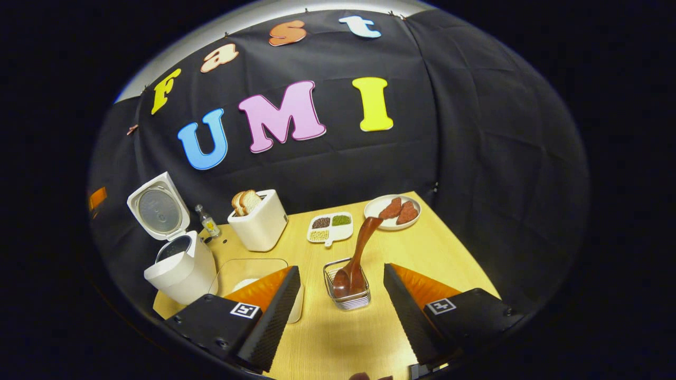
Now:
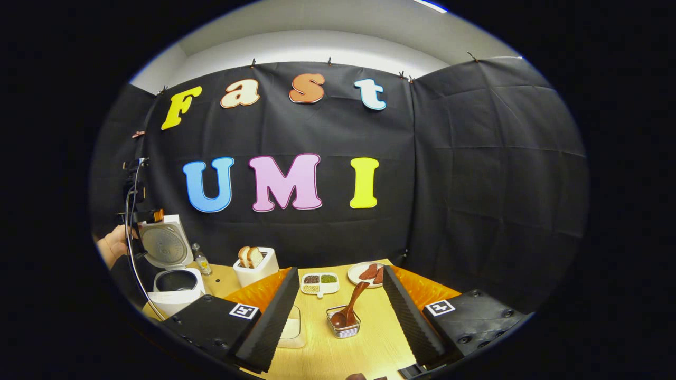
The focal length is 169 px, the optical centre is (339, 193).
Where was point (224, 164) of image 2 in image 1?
[215, 117]
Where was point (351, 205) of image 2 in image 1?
[363, 127]
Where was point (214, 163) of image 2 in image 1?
[205, 119]
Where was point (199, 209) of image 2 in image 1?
[199, 168]
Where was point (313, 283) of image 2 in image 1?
[323, 227]
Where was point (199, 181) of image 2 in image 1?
[194, 141]
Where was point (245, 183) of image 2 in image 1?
[238, 127]
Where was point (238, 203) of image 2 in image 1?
[235, 150]
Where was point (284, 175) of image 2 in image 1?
[277, 108]
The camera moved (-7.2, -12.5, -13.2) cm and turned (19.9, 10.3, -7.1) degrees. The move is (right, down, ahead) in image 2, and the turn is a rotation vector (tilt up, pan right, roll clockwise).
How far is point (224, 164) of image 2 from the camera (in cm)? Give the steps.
Match in image 1: (215, 117)
Lens distortion: too large to triangulate
Depth by eye ~ 71.5 cm
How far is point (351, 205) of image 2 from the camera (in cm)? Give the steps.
Match in image 1: (363, 127)
Lens distortion: too large to triangulate
Depth by eye ~ 89.5 cm
